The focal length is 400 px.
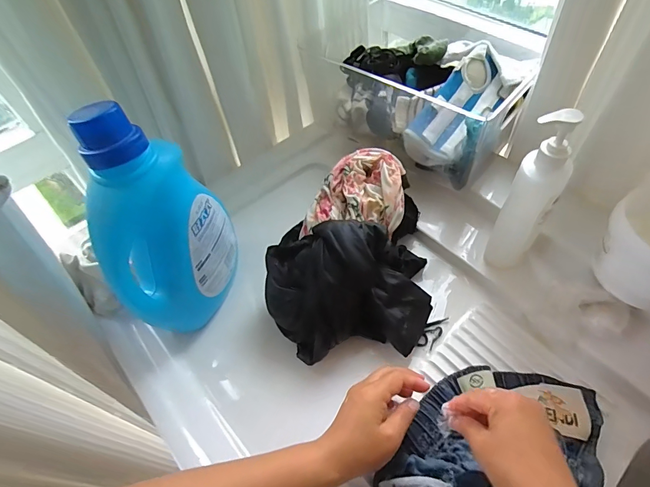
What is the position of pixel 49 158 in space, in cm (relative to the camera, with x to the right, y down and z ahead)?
(-49.6, -15.3, 73.9)

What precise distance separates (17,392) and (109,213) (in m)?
0.386

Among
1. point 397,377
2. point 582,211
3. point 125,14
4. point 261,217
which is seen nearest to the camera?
point 397,377

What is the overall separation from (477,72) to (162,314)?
0.575m

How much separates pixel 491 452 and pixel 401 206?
13.13 inches

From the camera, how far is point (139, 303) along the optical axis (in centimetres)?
49.3

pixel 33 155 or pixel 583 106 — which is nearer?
pixel 583 106

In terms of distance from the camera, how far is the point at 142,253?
0.457 metres

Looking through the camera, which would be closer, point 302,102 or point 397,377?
point 397,377

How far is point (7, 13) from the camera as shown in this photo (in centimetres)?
37.0

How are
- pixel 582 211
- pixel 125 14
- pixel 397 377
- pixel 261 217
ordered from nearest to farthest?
pixel 397 377
pixel 125 14
pixel 582 211
pixel 261 217

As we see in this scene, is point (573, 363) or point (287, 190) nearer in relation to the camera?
point (573, 363)

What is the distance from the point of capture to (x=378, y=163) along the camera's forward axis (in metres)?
0.568

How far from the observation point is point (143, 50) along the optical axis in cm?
49.2

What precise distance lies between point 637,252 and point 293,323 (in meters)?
0.407

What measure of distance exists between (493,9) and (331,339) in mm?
753

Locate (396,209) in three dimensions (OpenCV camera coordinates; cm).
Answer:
(10.2, -4.9, 55.4)

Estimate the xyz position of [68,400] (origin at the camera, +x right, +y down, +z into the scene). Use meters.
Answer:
(-0.408, 0.251, 0.651)

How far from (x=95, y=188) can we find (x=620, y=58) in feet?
1.870

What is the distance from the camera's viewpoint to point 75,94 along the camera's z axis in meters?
0.478

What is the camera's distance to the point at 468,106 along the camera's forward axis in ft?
1.978

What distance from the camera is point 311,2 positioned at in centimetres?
61.2

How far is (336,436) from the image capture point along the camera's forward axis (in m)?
0.374
